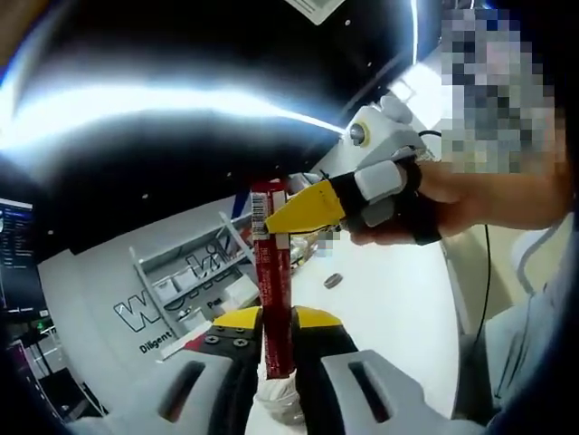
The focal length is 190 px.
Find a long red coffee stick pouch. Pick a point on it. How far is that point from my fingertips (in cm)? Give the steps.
Where the fingertips would meet: at (279, 293), depth ~ 12.4 cm
Long red coffee stick pouch: at (268, 195), depth ~ 12.8 cm
Ahead = object depth - fingertip depth = 12.8 - 12.4 = 0.4 cm
Right of the fingertips ~ -0.8 cm
Down from the fingertips ~ -6.7 cm
Straight-line distance = sqrt(ahead**2 + right**2 + down**2) = sqrt(0.4**2 + (-0.8)**2 + (-6.7)**2) = 6.8 cm
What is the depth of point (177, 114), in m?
1.706
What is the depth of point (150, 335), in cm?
174.0
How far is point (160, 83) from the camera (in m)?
1.235
